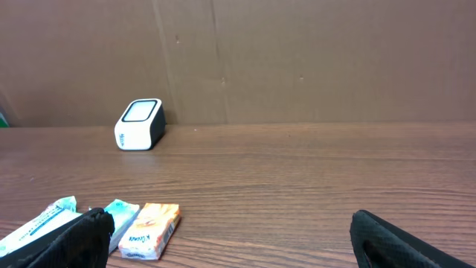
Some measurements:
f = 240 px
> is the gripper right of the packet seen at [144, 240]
Yes.
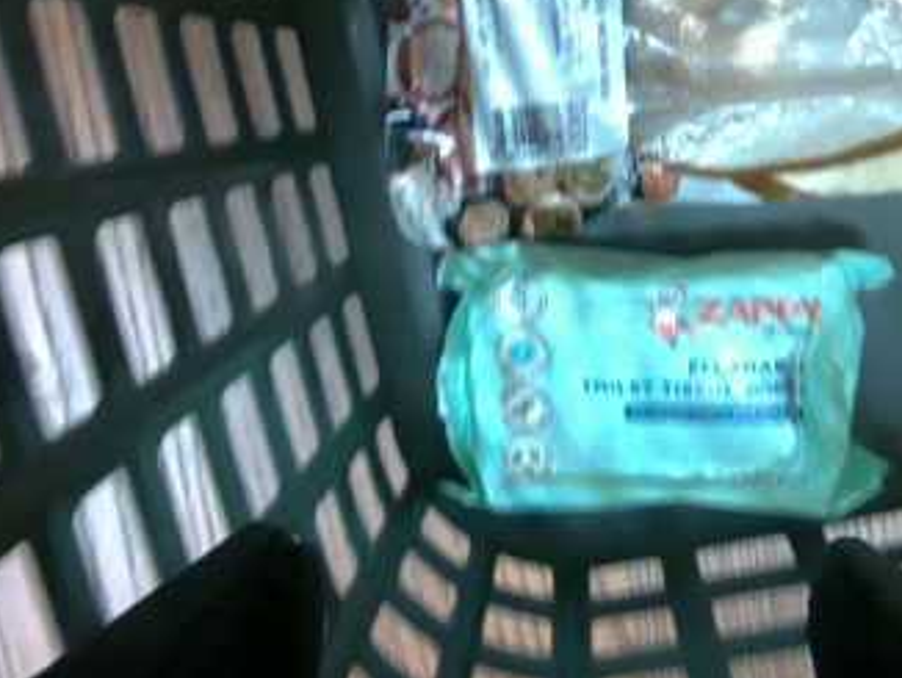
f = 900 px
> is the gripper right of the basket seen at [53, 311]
Yes.
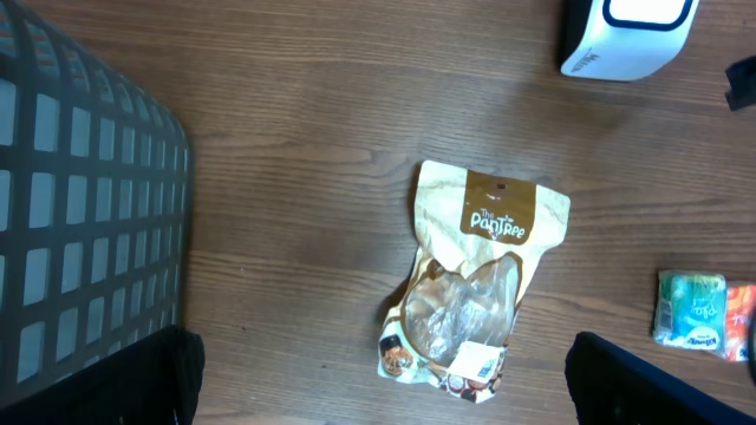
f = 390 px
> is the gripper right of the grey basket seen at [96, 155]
Yes.
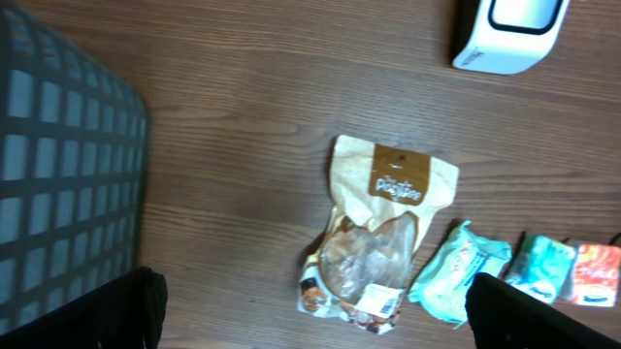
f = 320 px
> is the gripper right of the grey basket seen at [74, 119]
Yes.
